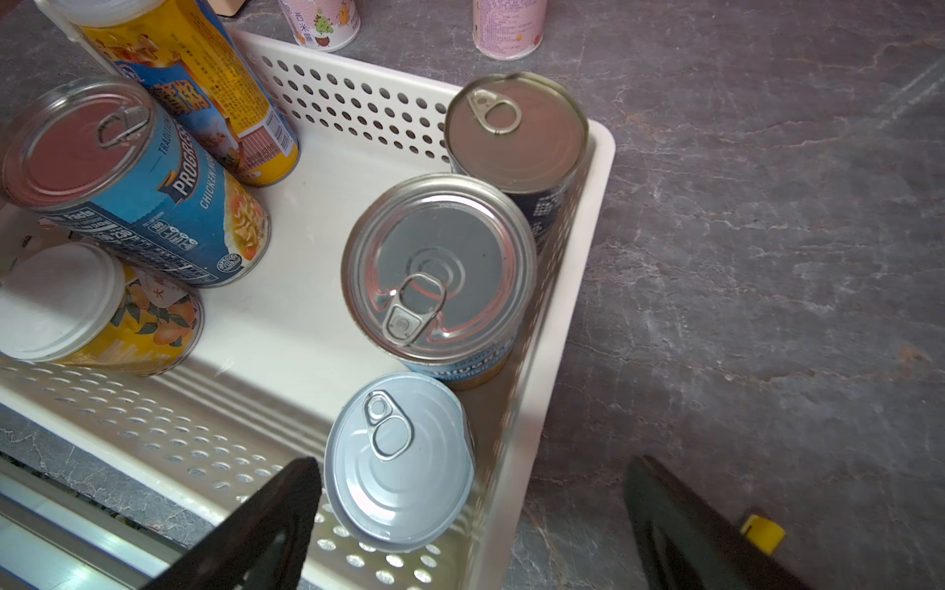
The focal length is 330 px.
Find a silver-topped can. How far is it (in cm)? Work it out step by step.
Location: (440, 266)
Endpoints: (399, 358), (482, 183)
Size in pixels = √((482 − 399)² + (358 − 183)²) = 194 px
Actual size ≈ 8.3 cm
Distance from the camera = focal length × actual size / size in pixels = 330 × 8.3 / 194 = 14.1 cm
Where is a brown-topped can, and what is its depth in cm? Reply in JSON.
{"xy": [516, 128], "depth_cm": 17.2}
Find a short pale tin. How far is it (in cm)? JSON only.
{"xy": [398, 460], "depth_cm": 16.3}
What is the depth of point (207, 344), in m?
0.25
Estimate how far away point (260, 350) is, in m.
0.25
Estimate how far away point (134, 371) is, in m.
0.23
